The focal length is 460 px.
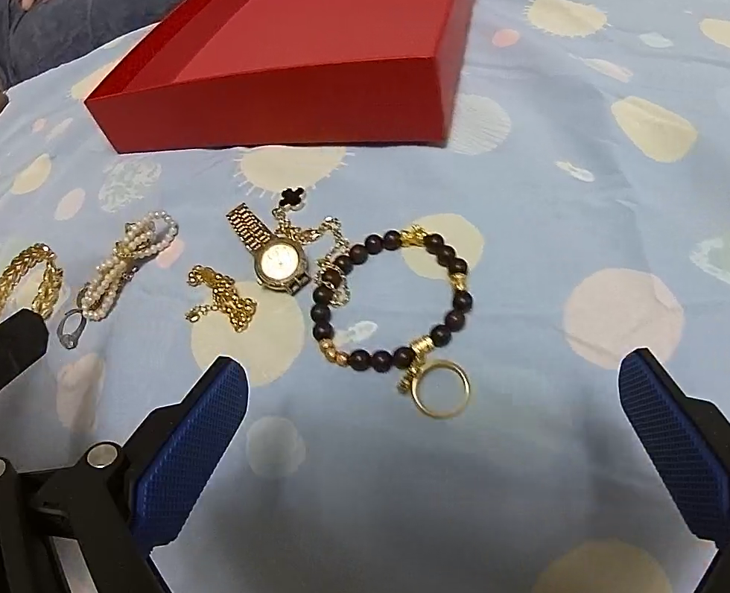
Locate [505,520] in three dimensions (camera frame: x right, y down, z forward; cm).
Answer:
(4.1, 7.3, 12.9)

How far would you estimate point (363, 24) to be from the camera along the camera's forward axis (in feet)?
0.99

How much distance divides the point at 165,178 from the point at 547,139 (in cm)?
22.0

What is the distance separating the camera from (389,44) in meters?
0.28

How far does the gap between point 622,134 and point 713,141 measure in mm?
55

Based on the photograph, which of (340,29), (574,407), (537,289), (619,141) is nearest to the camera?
(574,407)

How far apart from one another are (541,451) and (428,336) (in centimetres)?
5.8

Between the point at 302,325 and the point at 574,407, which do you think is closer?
the point at 574,407

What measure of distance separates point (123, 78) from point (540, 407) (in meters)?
0.32

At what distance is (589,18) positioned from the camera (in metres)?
0.26

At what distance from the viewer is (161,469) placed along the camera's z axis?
76 mm

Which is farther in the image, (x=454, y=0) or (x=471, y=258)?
(x=454, y=0)

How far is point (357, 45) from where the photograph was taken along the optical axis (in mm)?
286

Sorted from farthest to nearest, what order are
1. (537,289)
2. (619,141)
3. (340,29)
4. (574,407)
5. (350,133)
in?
(340,29), (350,133), (619,141), (537,289), (574,407)

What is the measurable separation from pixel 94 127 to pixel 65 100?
0.11 meters

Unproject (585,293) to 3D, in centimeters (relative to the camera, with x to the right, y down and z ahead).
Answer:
(8.4, 0.1, 16.2)

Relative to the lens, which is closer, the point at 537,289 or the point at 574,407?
the point at 574,407

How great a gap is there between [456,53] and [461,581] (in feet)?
0.81

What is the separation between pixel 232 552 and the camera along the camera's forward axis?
0.14 meters

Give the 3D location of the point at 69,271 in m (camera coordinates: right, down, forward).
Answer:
(-0.176, -0.007, 0.232)

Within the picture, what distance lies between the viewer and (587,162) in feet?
0.63

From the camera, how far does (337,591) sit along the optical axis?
0.13m

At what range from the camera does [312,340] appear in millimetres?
179
